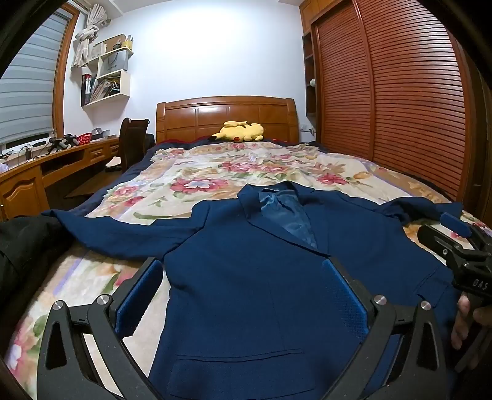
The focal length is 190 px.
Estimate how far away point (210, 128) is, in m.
1.714
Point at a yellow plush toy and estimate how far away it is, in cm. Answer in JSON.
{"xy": [240, 131], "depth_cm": 159.2}
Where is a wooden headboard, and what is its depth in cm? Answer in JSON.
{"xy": [227, 117], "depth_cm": 171.8}
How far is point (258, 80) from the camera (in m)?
1.688
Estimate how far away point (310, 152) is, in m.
1.299
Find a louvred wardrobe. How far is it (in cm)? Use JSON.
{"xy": [384, 92], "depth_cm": 76.1}
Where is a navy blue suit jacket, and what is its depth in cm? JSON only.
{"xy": [246, 255], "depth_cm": 27.4}
